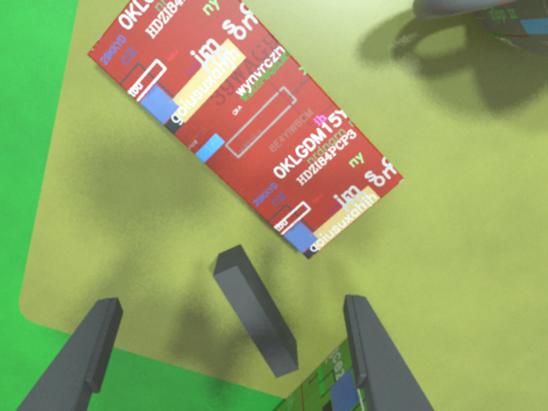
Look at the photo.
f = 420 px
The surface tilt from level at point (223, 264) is 90°.
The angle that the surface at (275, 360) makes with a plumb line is 90°.
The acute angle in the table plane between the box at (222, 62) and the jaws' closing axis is 45°.
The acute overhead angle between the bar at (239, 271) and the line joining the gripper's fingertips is 64°.
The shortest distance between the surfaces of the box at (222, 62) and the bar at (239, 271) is 28 mm.
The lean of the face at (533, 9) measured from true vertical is 2°.
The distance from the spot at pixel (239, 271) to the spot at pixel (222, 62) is 102 mm.
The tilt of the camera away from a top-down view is 21°.
